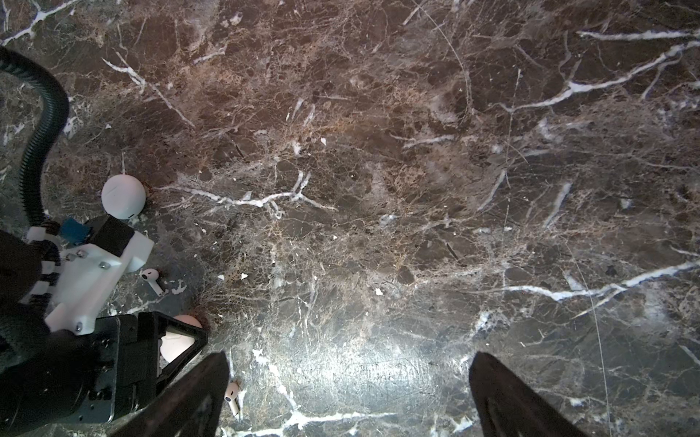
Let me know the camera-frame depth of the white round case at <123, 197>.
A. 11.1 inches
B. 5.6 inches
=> A
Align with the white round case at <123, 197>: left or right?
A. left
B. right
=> A
